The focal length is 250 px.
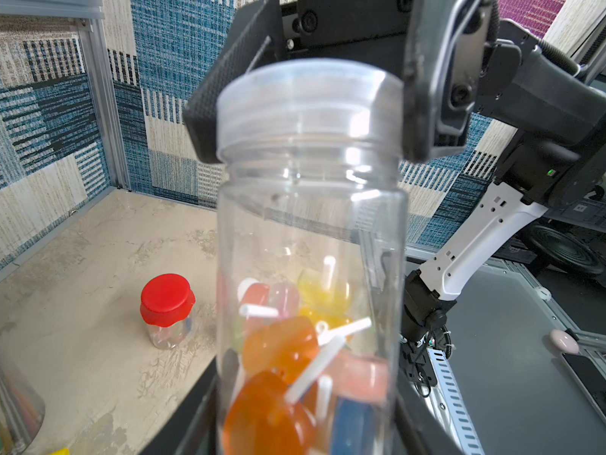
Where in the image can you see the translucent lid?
[308, 105]

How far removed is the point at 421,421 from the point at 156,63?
0.717 meters

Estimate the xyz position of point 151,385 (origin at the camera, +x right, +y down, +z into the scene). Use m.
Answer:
(-0.217, 0.212, 0.374)

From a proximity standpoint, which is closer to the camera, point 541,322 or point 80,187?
point 80,187

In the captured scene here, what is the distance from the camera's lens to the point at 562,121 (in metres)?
0.260

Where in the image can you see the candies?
(281, 347)

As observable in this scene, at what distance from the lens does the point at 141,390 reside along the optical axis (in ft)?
1.206

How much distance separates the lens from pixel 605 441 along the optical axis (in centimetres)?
45.8

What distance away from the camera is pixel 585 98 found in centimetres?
24.7

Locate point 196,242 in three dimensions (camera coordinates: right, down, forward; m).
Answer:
(-0.249, 0.032, 0.600)

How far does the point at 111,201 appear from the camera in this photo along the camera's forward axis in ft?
2.090

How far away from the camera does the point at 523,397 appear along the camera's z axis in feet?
1.596

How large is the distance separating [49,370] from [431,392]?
591mm

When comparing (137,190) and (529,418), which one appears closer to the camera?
(529,418)

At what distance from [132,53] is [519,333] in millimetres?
1068

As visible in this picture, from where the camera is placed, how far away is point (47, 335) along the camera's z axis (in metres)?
0.391

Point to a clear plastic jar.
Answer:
[311,237]

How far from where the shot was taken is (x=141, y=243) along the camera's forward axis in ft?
1.836

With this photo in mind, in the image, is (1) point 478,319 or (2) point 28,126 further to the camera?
(1) point 478,319

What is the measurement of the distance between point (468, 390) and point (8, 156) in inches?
35.76
